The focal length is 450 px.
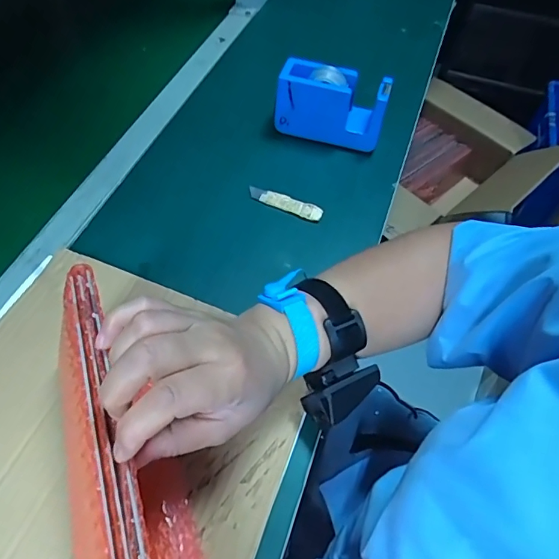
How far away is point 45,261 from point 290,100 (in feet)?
1.058

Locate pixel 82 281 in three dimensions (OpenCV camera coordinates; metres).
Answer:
(-0.132, 0.001, 0.301)

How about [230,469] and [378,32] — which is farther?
[378,32]

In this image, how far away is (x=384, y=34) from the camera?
1.128 metres

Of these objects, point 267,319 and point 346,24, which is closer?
point 267,319

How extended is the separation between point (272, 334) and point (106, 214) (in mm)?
280

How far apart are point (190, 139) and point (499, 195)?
968 mm

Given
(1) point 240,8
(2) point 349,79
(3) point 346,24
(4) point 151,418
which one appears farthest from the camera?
(3) point 346,24

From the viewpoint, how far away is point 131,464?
0.820 ft

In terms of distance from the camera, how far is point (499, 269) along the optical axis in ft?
1.118

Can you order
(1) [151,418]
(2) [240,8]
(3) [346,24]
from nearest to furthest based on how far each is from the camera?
(1) [151,418] → (2) [240,8] → (3) [346,24]

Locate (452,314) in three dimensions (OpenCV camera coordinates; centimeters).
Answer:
(14.0, 2.7, 37.4)

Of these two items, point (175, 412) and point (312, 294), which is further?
point (312, 294)

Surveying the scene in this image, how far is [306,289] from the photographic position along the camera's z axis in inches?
14.07

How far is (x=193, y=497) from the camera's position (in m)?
0.351

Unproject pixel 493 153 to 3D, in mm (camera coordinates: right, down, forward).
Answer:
(646, -384, 1360)

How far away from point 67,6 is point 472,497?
3.422 ft

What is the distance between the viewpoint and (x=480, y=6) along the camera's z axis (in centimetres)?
133.4

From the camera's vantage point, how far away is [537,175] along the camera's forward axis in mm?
1189

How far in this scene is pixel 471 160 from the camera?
1379 mm

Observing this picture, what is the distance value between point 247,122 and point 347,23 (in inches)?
28.30

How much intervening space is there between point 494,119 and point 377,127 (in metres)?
1.083

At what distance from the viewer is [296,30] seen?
3.778ft
